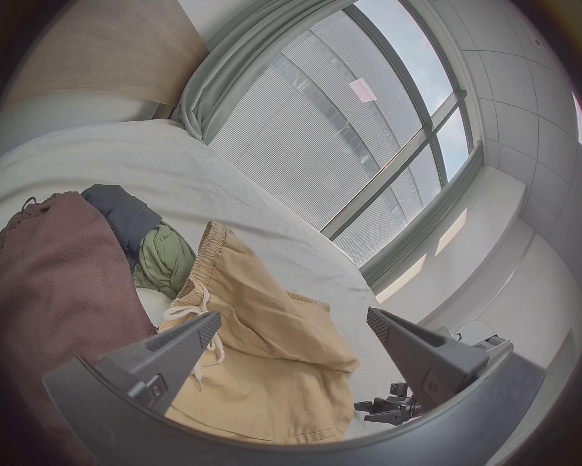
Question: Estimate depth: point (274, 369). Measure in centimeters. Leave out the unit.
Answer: 21.4

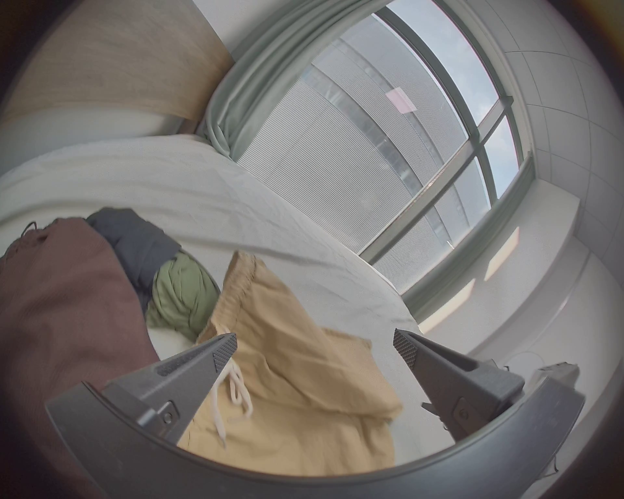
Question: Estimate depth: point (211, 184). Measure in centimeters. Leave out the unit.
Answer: 49.8

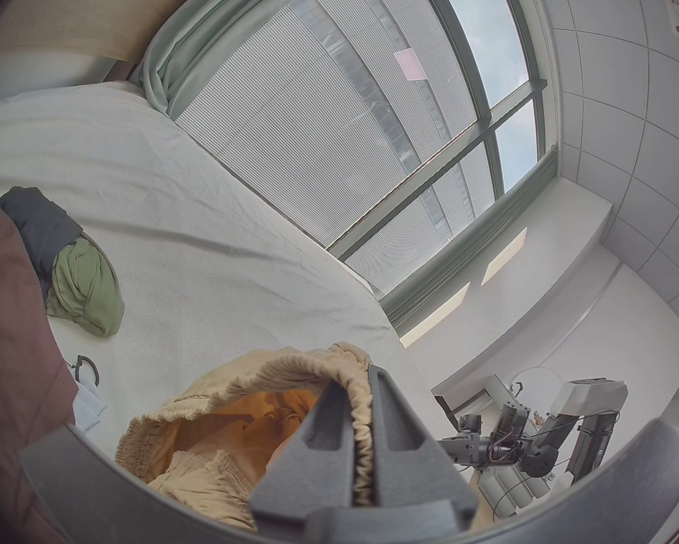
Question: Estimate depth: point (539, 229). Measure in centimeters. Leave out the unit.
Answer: 168.6

